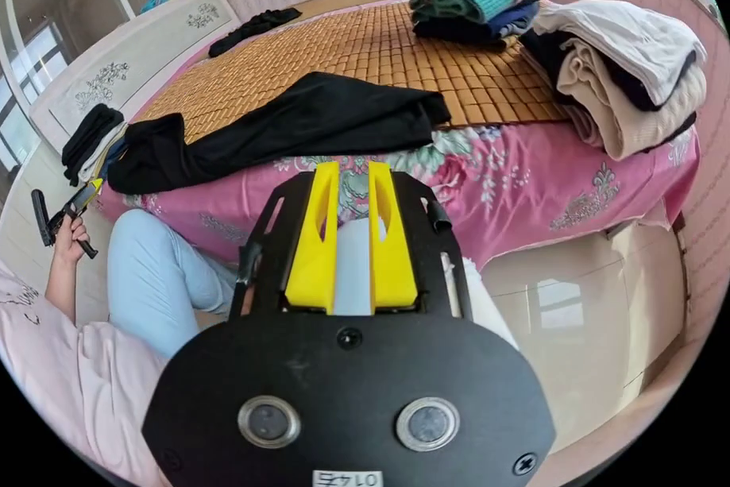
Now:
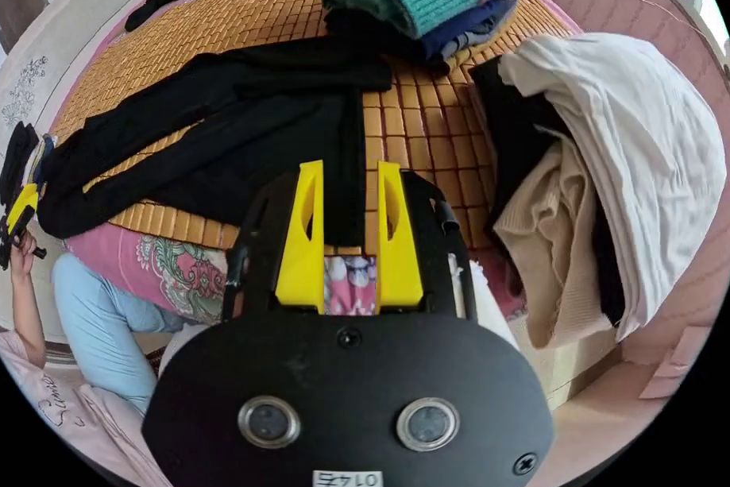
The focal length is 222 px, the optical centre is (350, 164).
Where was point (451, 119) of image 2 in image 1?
[515, 68]
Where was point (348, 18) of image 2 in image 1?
[433, 25]
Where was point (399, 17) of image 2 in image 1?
[473, 11]
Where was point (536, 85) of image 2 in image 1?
[552, 22]
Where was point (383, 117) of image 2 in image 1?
[473, 69]
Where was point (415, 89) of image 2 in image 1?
[488, 58]
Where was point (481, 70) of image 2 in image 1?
[525, 35]
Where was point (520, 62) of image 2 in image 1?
[542, 17]
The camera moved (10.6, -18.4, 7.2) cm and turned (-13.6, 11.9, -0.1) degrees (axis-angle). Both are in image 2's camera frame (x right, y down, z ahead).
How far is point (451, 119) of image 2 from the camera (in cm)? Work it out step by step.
Same point in image 1: (515, 68)
Lens distortion: too large to triangulate
Depth ≈ 23.0 cm
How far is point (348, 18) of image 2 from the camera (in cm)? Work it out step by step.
Same point in image 1: (433, 25)
Lens distortion: too large to triangulate
Depth ≈ 29.6 cm
